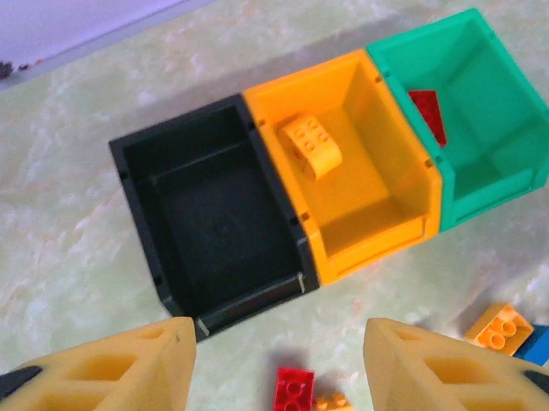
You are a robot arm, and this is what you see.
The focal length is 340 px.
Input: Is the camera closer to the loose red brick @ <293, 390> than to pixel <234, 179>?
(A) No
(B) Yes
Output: (B)
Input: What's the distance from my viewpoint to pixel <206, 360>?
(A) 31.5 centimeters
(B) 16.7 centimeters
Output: (A)
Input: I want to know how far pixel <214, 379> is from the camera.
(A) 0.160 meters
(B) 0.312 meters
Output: (B)
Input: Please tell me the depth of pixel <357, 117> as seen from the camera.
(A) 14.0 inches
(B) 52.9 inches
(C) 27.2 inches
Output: (A)
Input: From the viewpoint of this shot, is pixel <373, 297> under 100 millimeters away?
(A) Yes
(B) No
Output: (B)
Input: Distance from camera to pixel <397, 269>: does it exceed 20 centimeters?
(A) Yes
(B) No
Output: (A)
